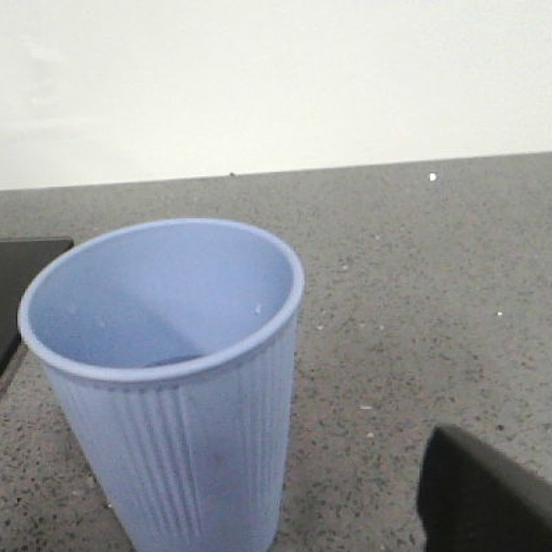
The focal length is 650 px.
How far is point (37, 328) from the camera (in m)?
0.19
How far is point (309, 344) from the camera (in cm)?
32.8
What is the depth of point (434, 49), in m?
0.45
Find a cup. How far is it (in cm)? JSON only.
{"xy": [167, 399], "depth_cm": 16.0}
